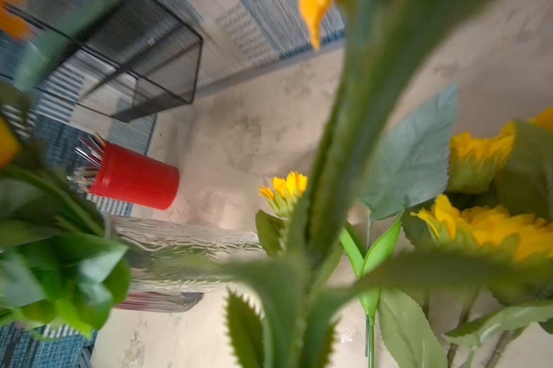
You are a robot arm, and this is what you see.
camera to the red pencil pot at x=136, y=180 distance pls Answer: 18.9 inches from the camera.
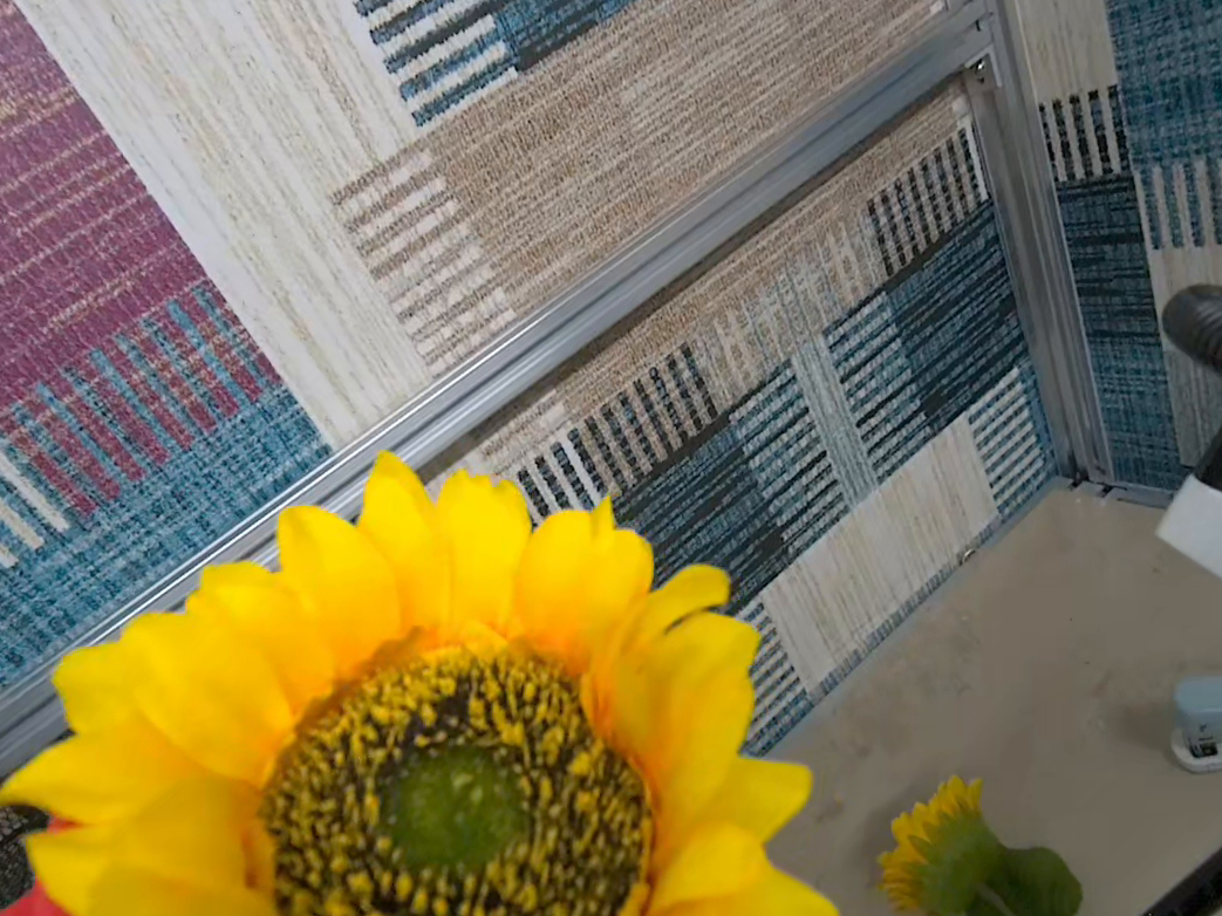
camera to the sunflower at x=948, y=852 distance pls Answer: 19.0 inches from the camera.
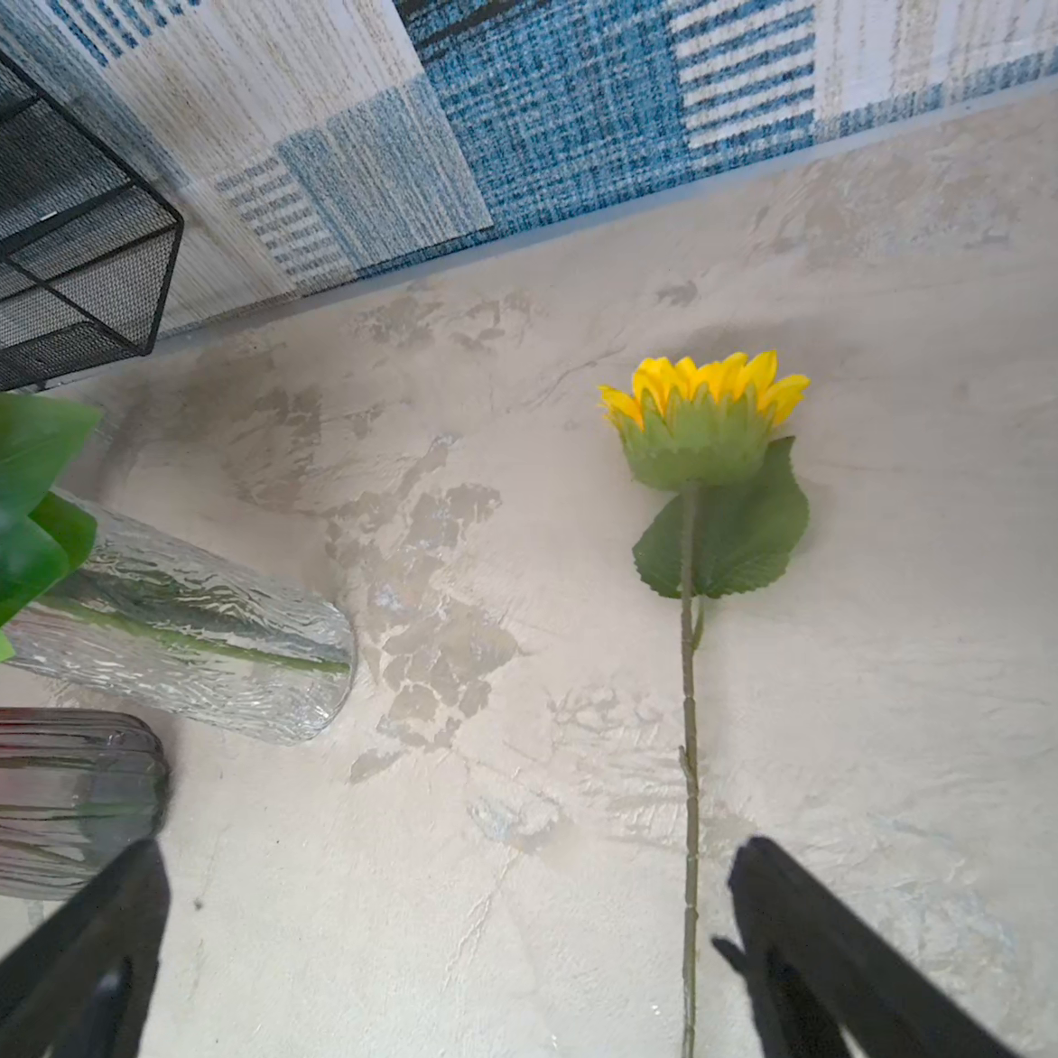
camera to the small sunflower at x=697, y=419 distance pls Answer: 10.4 inches from the camera.
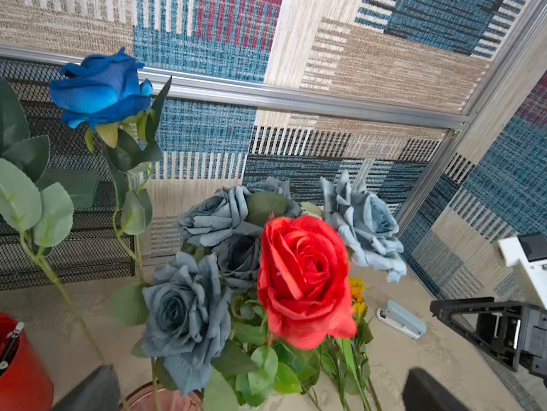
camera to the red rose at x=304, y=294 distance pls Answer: 7.4 inches from the camera.
